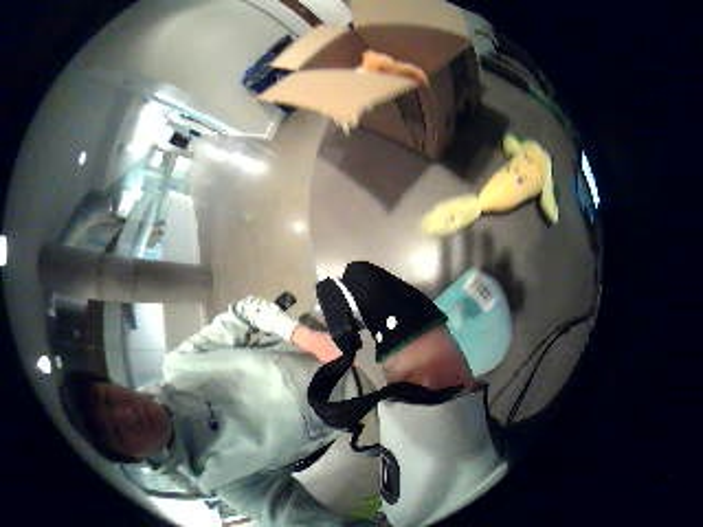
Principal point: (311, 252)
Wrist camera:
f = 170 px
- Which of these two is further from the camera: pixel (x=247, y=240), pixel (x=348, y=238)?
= pixel (x=247, y=240)
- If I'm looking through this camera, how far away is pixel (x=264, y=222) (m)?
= 1.83
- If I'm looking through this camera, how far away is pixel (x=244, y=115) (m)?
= 1.70
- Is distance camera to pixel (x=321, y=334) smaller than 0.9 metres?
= yes
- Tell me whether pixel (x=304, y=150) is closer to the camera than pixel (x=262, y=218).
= yes
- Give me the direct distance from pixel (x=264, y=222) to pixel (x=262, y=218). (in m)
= 0.08
